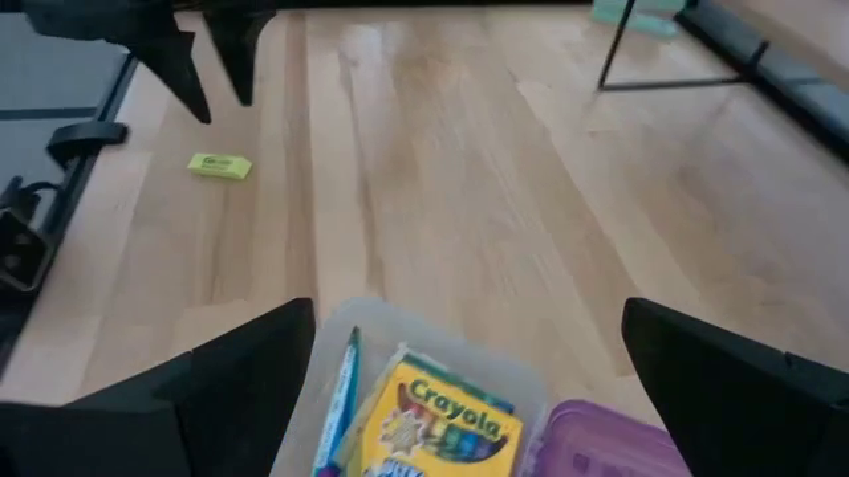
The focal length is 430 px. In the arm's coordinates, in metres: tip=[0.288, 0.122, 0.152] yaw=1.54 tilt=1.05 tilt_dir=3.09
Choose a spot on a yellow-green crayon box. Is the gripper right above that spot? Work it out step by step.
Yellow-green crayon box: pixel (425, 424)
Spot straight below the gripper: (437, 443)
Gap right in the image ≈ -0.006 m
Gap up in the image ≈ 0.008 m
Image right, in the arm's axes = (cos(yaw), sin(yaw)) = (cos(1.54), sin(1.54)) = (0.031, 1.000)
Image up, in the arm's axes = (-sin(yaw), cos(yaw)) = (-1.000, 0.031)
Move = gap right × image right + gap up × image up = -0.006 × (0.031, 1.000) + 0.008 × (-1.000, 0.031) = (-0.008, -0.006) m
Target = tip + move = (0.288, 0.122) + (-0.008, -0.006) = (0.280, 0.116) m
Distance to move = √((-0.008)² + (-0.006)²) = 0.010 m
Lined up (within 0.02 m)? 0.010 < 0.02, so yes
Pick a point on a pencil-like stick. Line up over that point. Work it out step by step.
Pencil-like stick: pixel (338, 399)
Spot straight below the gripper: (437, 443)
Gap right in the image ≈ -0.054 m
Gap up in the image ≈ 0.029 m
Image right, in the arm's axes = (cos(yaw), sin(yaw)) = (cos(1.54), sin(1.54)) = (0.031, 1.000)
Image up, in the arm's axes = (-sin(yaw), cos(yaw)) = (-1.000, 0.031)
Move = gap right × image right + gap up × image up = -0.054 × (0.031, 1.000) + 0.029 × (-1.000, 0.031) = (-0.031, -0.053) m
Target = tip + move = (0.288, 0.122) + (-0.031, -0.053) = (0.257, 0.069) m
Distance to move = √((-0.031)² + (-0.053)²) = 0.061 m
Lined up before moving (within 0.02 m)? 0.061 ≥ 0.02, so no
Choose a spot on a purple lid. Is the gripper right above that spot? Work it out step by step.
Purple lid: pixel (610, 444)
Spot straight below the gripper: (437, 443)
Gap right in the image ≈ 0.097 m
Gap up in the image ≈ 0.008 m
Image right, in the arm's axes = (cos(yaw), sin(yaw)) = (cos(1.54), sin(1.54)) = (0.031, 1.000)
Image up, in the arm's axes = (-sin(yaw), cos(yaw)) = (-1.000, 0.031)
Move = gap right × image right + gap up × image up = 0.097 × (0.031, 1.000) + 0.008 × (-1.000, 0.031) = (-0.005, 0.097) m
Target = tip + move = (0.288, 0.122) + (-0.005, 0.097) = (0.283, 0.219) m
Distance to move = √((-0.005)² + 0.097²) = 0.097 m
Lined up (within 0.02 m)? 0.097 ≥ 0.02, so no
